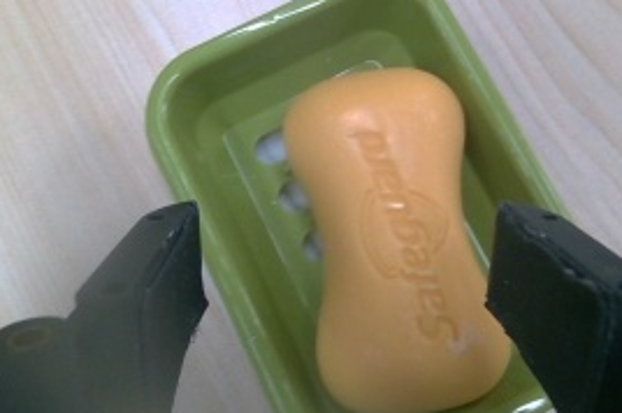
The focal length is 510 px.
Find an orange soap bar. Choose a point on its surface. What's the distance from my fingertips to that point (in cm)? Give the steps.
Where the fingertips would meet: pixel (343, 235), depth ≈ 11.2 cm
Orange soap bar: pixel (411, 337), depth ≈ 12.3 cm
Ahead = object depth - fingertip depth = 12.3 - 11.2 = 1.1 cm
Right of the fingertips ≈ 1.8 cm
Down from the fingertips ≈ 2.5 cm
Distance = √(ahead² + right² + down²) = √(1.1² + 1.8² + 2.5²) = 3.3 cm
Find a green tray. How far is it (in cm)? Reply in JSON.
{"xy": [374, 22], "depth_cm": 15.9}
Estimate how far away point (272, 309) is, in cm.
14.8
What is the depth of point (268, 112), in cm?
16.7
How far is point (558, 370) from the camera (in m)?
0.076
